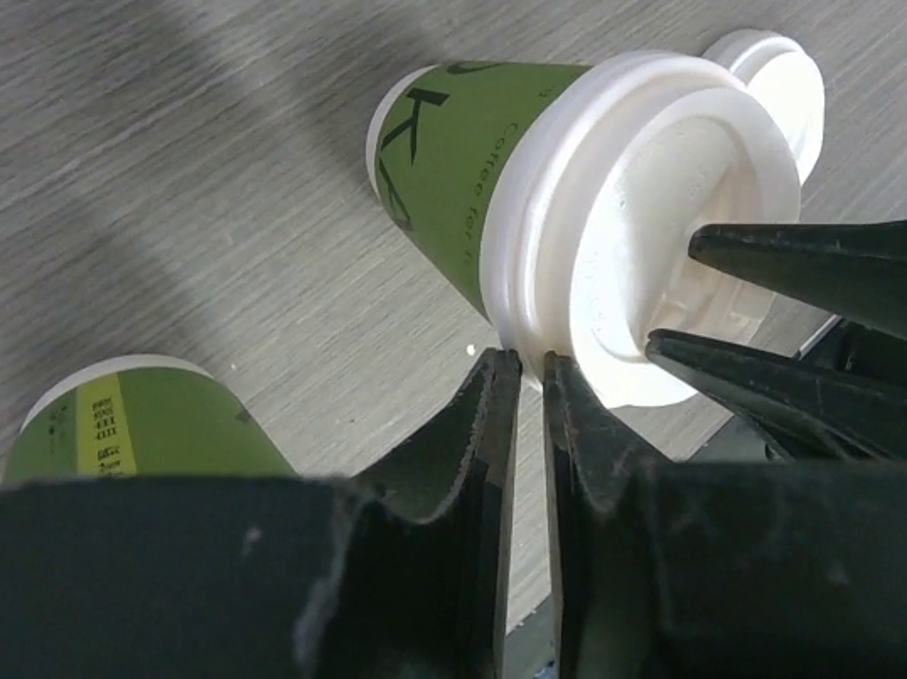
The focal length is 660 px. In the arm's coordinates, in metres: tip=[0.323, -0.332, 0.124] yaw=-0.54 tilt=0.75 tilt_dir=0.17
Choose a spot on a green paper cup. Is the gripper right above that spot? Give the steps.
Green paper cup: pixel (128, 417)
Going straight down, the gripper lands at: (345, 227)
Offset right in the picture ≈ -0.077 m
Offset up in the picture ≈ -0.024 m
Picture right, in the arm's axes = (cos(yaw), sin(yaw)) = (cos(-0.54), sin(-0.54)) = (0.858, -0.514)
Picture up, in the arm's axes = (-sin(yaw), cos(yaw)) = (0.514, 0.858)
Move = offset right × picture right + offset up × picture up = -0.077 × (0.858, -0.514) + (-0.024) × (0.514, 0.858) = (-0.078, 0.019) m
New position = tip + move = (0.323, -0.332) + (-0.078, 0.019) = (0.245, -0.313) m
Distance to move = √((-0.078)² + 0.019²) = 0.080 m
Lined up (within 0.02 m)? 0.080 ≥ 0.02, so no
